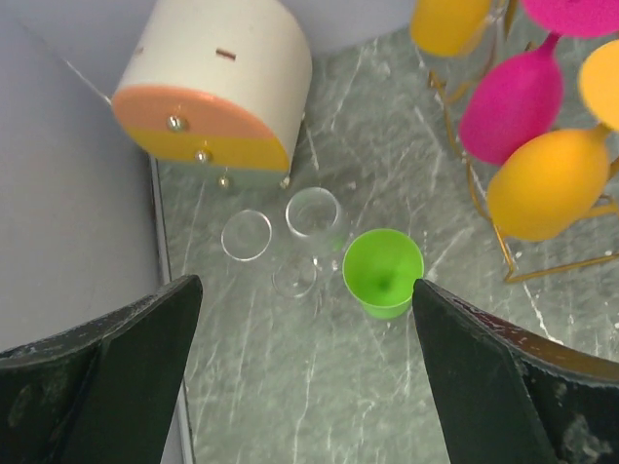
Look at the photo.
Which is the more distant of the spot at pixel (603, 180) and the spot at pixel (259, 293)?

spot at pixel (259, 293)

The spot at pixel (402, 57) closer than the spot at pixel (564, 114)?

no

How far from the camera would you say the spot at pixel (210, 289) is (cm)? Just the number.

60.1

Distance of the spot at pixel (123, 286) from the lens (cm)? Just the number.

55.3

